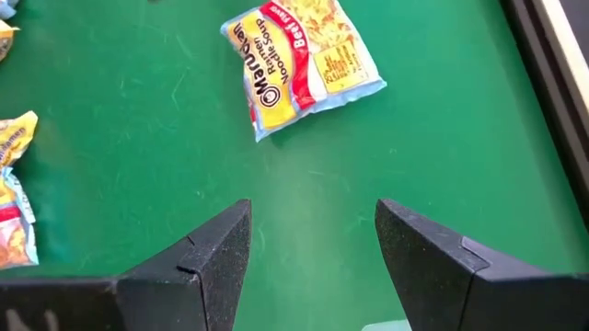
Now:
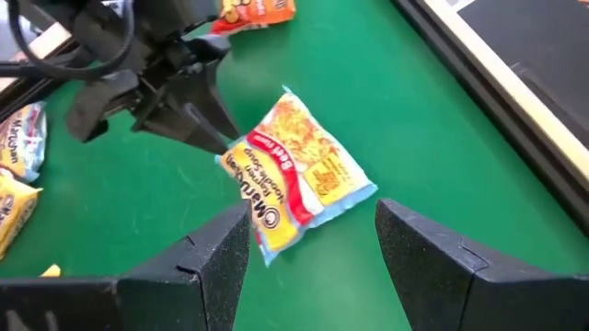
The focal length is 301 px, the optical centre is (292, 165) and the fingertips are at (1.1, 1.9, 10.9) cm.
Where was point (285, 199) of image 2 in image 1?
[289, 79]
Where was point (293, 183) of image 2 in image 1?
[301, 63]
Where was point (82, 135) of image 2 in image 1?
out of view
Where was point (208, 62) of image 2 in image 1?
out of view
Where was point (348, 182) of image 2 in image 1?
[358, 73]
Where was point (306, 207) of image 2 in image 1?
[309, 90]
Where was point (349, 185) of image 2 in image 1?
[358, 76]
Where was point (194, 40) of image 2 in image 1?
out of view
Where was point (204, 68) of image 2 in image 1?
out of view
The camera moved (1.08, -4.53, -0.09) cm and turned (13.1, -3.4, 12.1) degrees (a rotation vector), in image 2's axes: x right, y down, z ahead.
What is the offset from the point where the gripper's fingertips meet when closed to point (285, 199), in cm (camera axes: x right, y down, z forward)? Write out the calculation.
Same point in image 1: (289, 79)
Lens distortion: small
With the camera's turn undone = (289, 79) rotated by (-13.1, 3.4, -12.1) degrees = (296, 150)
Parallax in y = 150 − 199 = -49 px
Pixels from centre = 150 − 165 = -15 px
Depth = (focal length × move down − pixels from centre × move ahead) ÷ parallax = (301 × (-4.53) − (-15) × (-0.09)) ÷ (-49) = (-1363.53 − 1.35) ÷ (-49) = -1364.88 ÷ (-49) = 27.9 cm
Right of the camera = (x − centre x) × depth ÷ focal length = (285 − 292) × 27.9 ÷ 301 = -0.6 cm
Down from the camera = (y − centre y) × depth ÷ focal length = (199 − 165) × 27.9 ÷ 301 = 3.2 cm
Offset = (right, down, depth) − fingertips = (-0.6, 3.2, 27.9) − (1.1, 1.9, 10.9) = (-1.7, 1.3, 17.0) cm
Between the fingers? no
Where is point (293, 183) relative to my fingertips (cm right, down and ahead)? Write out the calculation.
Same point in image 1: (301, 63)
Lens distortion: small
With the camera's turn undone = (301, 63) rotated by (-13.1, 3.4, -12.1) degrees = (304, 133)
Parallax in y = 133 − 183 = -50 px
Pixels from centre = 133 − 165 = -32 px
Depth = (focal length × move down − pixels from centre × move ahead) ÷ parallax = (301 × (-4.53) − (-32) × (-0.09)) ÷ (-50) = (-1363.53 − 2.88) ÷ (-50) = -1366.41 ÷ (-50) = 27.3 cm
Right of the camera = (x − centre x) × depth ÷ focal length = (293 − 292) × 27.3 ÷ 301 = 0.1 cm
Down from the camera = (y − centre y) × depth ÷ focal length = (183 − 165) × 27.3 ÷ 301 = 1.6 cm
Offset = (right, down, depth) − fingertips = (0.1, 1.6, 27.3) − (1.1, 1.9, 10.9) = (-1.0, -0.3, 16.4) cm
Between the fingers? no
